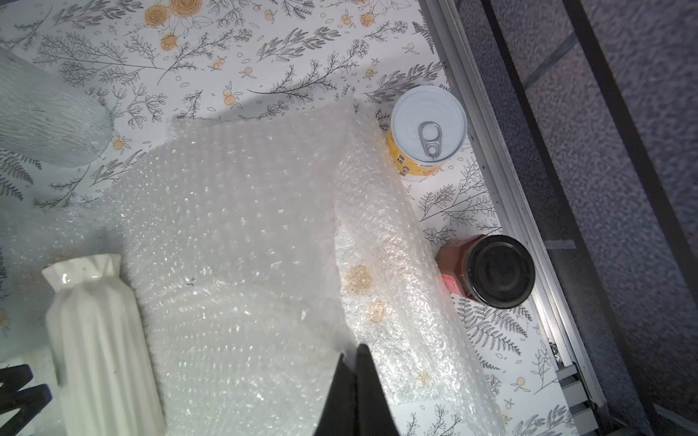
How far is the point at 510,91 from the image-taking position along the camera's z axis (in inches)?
12.66

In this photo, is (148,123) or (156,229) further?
(148,123)

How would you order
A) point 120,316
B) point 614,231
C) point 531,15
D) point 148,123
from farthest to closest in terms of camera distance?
point 148,123 → point 531,15 → point 614,231 → point 120,316

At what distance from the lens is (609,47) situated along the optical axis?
0.211 m

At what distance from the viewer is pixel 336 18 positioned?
321 millimetres

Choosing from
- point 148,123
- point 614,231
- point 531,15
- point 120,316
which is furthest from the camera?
point 148,123

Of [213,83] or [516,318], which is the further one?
[213,83]

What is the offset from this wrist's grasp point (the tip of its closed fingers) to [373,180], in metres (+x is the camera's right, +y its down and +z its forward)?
(0.021, -0.086, 0.142)

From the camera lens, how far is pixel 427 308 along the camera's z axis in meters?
0.231

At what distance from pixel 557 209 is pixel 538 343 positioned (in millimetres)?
151

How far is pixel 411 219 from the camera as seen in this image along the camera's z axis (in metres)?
0.243

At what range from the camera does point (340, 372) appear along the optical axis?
8.0 centimetres

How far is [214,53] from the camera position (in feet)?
1.019

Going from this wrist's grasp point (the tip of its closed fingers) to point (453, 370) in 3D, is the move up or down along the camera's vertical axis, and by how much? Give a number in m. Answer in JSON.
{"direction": "down", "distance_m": 0.082}

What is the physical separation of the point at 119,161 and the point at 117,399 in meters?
0.237

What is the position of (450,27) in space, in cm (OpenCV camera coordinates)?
(13.7, -25.1, 34.2)

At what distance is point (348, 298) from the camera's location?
0.275 m

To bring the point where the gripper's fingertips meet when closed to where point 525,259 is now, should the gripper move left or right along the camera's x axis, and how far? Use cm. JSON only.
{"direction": "right", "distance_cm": 14.1}

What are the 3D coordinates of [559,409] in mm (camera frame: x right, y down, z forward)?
(226, 193, 265)

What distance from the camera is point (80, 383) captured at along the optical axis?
205 mm

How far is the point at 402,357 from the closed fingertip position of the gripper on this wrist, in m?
0.203

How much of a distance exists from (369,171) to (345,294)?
13.0 cm

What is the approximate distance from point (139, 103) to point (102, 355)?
10.38 inches

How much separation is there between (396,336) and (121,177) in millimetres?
356

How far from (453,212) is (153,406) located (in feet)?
1.159

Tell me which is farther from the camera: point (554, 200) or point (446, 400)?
point (554, 200)

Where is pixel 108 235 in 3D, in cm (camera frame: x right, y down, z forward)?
(-27.4, 1.6, 27.5)
